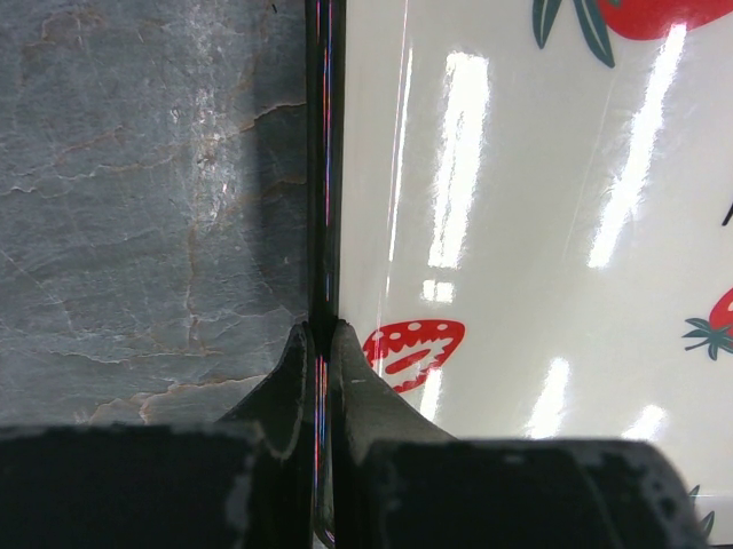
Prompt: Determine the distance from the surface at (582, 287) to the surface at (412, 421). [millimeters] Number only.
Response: 104

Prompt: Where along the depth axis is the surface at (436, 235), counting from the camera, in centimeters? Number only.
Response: 14.7

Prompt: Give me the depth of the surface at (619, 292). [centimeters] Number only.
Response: 16.5

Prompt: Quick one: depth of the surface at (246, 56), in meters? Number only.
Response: 0.118

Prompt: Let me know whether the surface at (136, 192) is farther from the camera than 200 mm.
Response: nope

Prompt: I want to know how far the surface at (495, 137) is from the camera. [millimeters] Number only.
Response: 135

